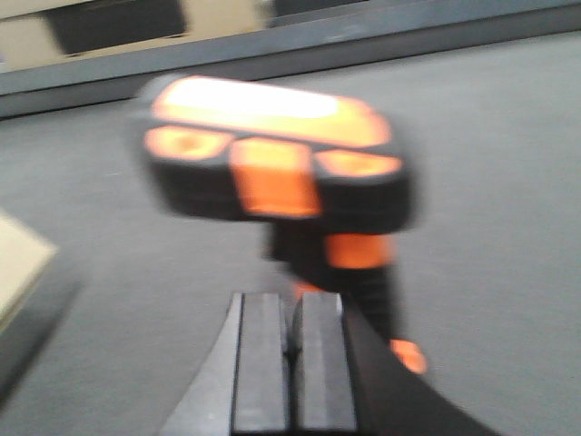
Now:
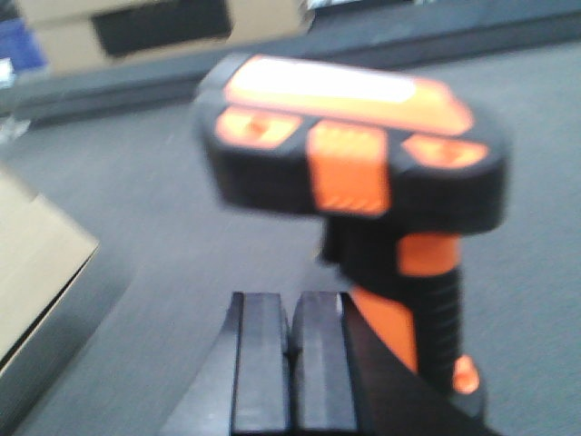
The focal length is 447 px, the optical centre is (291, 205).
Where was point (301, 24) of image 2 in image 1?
[257, 22]
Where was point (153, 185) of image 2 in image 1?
[114, 183]
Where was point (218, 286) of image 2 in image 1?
[180, 282]
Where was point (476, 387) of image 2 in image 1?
[425, 368]
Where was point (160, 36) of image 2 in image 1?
[117, 31]
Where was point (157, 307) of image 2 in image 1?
[119, 305]
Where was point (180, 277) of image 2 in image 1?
[142, 275]
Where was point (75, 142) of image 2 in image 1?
[31, 139]
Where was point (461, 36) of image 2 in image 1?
[416, 36]
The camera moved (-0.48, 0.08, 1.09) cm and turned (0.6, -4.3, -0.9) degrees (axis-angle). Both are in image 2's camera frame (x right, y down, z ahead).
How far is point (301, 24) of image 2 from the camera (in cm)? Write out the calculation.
Match in image 1: (257, 22)
Lens distortion: small
Without the rotation = (257, 22) rotated by (-0.6, 4.3, 0.9) degrees = (294, 28)
Disparity in x = 294 - 301 = -7 px, too small to triangulate
Estimated depth ≈ 77.0 cm
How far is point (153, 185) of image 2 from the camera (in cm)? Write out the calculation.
Match in image 1: (114, 183)
Lens distortion: small
Without the rotation = (114, 183) rotated by (-0.6, 4.3, 0.9) degrees = (152, 186)
Disparity in x = 152 - 153 = -1 px, too small to triangulate
Estimated depth ≈ 55.7 cm
